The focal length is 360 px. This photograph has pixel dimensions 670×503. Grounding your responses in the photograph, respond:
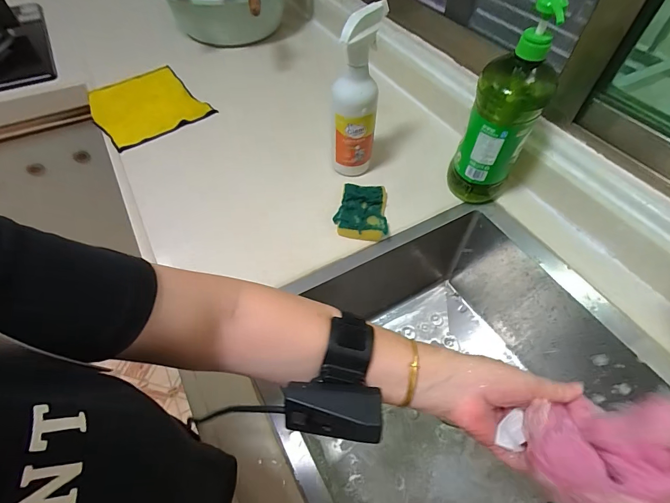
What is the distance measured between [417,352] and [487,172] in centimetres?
34.4

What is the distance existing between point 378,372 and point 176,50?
4.101ft

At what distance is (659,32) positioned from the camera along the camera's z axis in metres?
0.75

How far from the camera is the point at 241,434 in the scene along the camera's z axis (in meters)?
0.38

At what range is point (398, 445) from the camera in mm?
546

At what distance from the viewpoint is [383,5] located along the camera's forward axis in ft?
1.51

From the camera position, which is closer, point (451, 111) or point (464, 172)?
point (464, 172)

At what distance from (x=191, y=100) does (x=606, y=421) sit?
2.602 ft

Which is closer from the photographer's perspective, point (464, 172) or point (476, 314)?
point (464, 172)

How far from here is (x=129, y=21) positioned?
111.3cm

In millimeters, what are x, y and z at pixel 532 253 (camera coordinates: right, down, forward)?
(289, 3, 529)

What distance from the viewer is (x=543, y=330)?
0.56m

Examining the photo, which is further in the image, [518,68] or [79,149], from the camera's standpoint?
[79,149]

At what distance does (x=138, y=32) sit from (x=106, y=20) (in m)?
0.09

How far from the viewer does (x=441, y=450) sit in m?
0.55

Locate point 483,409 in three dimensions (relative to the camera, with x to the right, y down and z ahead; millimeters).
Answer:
(120, 127, 291)

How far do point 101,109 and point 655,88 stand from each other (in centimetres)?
107.2

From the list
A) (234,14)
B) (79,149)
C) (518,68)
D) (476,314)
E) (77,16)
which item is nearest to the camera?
(518,68)

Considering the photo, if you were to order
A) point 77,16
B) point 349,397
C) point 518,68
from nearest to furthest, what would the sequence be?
1. point 349,397
2. point 518,68
3. point 77,16

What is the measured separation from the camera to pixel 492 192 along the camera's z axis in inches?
23.20

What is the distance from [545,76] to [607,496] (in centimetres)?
47.1

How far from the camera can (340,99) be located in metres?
0.53

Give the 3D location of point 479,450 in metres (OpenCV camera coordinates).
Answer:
(0.217, 0.299, 0.541)
